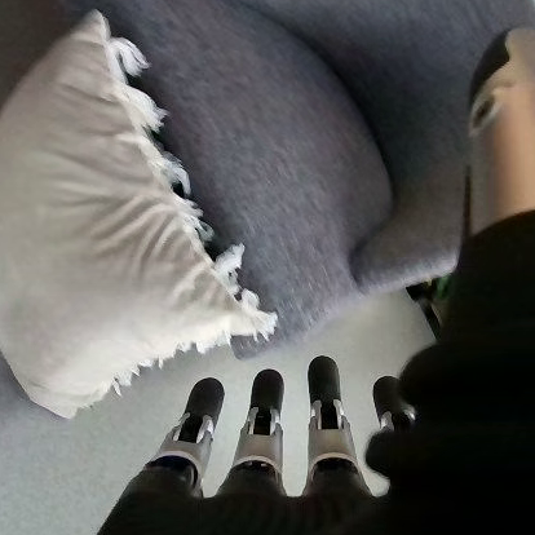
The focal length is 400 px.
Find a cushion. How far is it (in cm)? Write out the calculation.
Position in the image: (94, 278)
Opposite edges: (14, 92), (154, 362)
Size in the image = sqrt((154 - 14)^2 + (362 - 92)^2) = 304 px
Physical size ≈ 37.4 cm
Distance from the camera = focal length * physical size / size in the image = 400 * 37.4 / 304 = 49.2 cm
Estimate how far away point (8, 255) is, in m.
0.51
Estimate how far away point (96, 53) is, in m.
0.48
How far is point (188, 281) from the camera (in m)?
0.48
